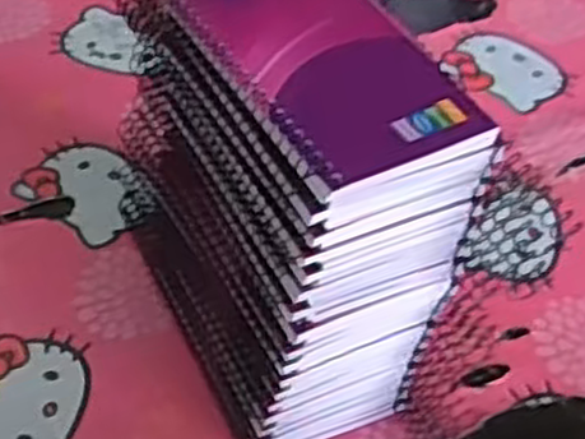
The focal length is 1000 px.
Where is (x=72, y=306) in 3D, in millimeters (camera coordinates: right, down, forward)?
(-124, 49, 549)

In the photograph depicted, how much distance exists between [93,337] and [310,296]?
0.175 meters

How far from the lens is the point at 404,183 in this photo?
389 millimetres

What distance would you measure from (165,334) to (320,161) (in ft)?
0.694

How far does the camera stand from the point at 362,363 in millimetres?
475

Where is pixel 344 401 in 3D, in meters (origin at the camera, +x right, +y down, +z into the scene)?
(0.025, 0.090, 0.492)

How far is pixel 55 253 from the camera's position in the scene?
1.878 feet

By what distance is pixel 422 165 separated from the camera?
389mm

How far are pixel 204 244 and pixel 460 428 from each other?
15.4cm

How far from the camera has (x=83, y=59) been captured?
0.684 m

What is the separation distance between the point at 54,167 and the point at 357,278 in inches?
10.59

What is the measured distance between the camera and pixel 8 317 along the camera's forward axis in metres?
0.538

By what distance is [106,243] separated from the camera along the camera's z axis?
1.910 ft

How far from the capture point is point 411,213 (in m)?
0.400

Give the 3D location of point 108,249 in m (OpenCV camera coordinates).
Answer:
(-0.108, 0.018, 0.579)

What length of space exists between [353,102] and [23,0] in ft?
1.343

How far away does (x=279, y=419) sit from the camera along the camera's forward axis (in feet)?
1.558

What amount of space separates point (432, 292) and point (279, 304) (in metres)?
0.079
